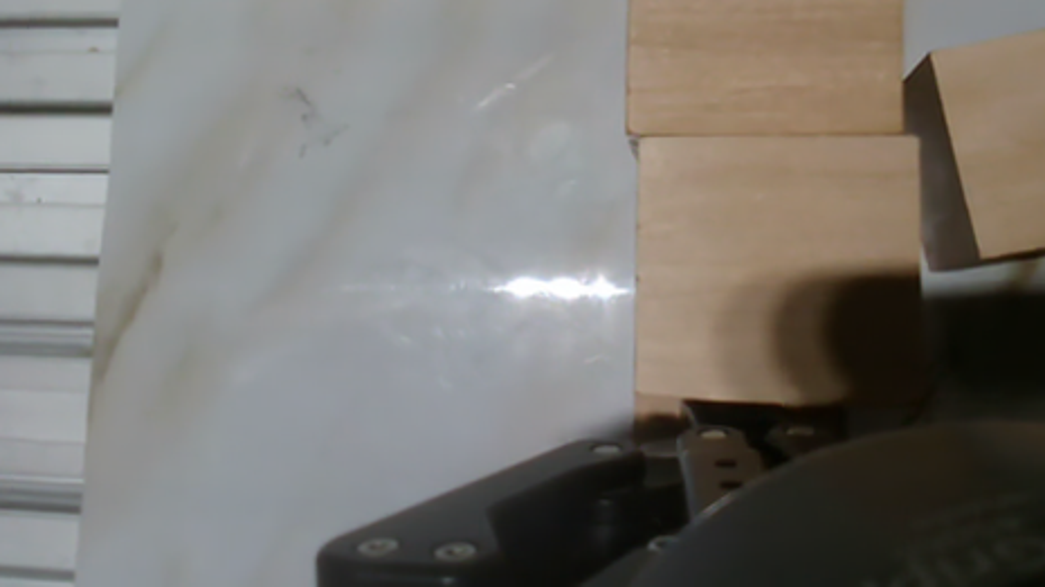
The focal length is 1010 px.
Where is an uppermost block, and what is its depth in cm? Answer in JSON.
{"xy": [765, 5], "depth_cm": 18.8}
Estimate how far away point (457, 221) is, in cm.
29.1
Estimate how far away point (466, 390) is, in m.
0.284
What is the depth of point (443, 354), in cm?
28.7
